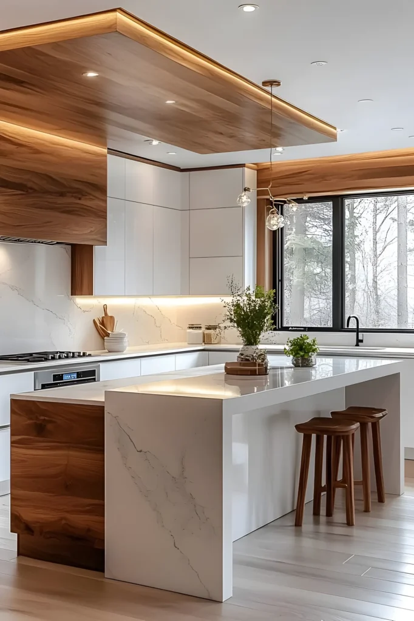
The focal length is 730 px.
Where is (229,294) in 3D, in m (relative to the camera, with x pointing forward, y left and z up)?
(7.20, -0.23, 0.16)

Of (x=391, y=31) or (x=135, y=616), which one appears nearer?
(x=135, y=616)

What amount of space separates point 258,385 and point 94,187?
9.64ft

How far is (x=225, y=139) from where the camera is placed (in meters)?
5.56

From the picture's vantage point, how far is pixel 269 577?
11.3 feet

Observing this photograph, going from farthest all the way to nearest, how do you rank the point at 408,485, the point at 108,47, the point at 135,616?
the point at 408,485 > the point at 108,47 > the point at 135,616

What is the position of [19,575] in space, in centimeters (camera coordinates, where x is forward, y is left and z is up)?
(348, 90, -127)

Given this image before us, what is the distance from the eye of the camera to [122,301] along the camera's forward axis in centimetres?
705

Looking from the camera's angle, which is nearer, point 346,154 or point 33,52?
point 33,52

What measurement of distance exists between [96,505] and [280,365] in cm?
170

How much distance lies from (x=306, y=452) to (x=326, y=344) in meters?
2.89

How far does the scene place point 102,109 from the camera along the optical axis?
472cm

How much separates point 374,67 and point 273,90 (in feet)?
2.33

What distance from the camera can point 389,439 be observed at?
525 cm

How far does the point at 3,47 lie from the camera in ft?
12.0

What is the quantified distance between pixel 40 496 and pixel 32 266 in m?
2.67

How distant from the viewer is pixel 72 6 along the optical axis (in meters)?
3.35

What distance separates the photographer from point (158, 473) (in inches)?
130

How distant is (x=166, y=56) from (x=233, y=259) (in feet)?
11.6

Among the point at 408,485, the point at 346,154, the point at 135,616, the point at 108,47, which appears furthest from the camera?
the point at 346,154

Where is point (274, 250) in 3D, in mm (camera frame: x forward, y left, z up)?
(7520, -693, 618)

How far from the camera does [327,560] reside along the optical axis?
3676mm

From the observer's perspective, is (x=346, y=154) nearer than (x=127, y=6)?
No
